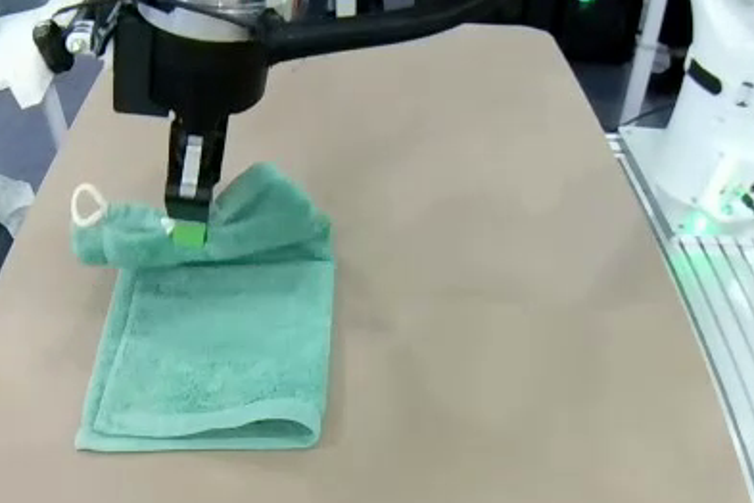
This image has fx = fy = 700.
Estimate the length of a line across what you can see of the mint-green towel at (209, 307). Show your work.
Real size ≈ 17.9 cm
Opposite edges: (110, 308), (331, 306)
Apparent size = √((331 - 110)² + (308 - 306)²) = 221 px
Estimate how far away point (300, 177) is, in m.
0.651
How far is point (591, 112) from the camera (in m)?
0.724
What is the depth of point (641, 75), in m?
1.873
